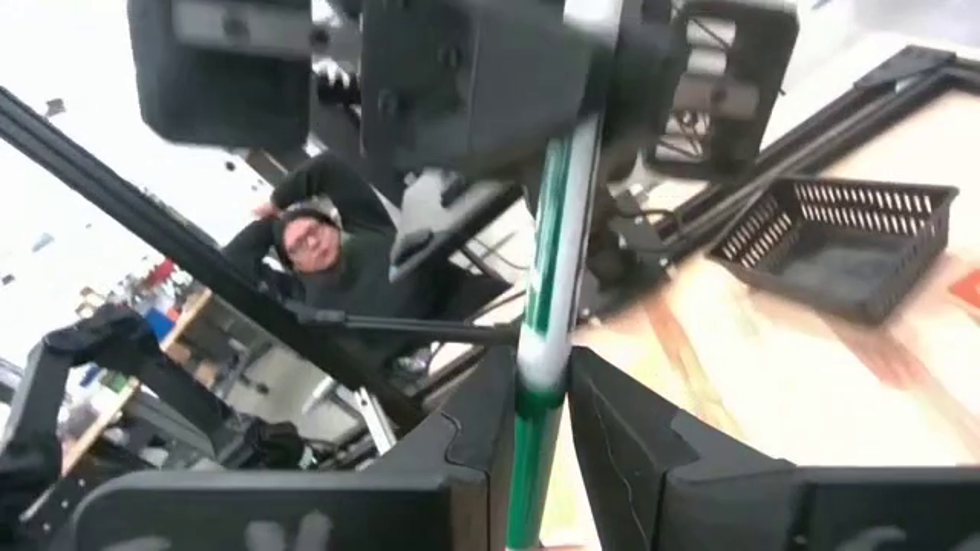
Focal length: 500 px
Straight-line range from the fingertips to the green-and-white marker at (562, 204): 3.6cm.
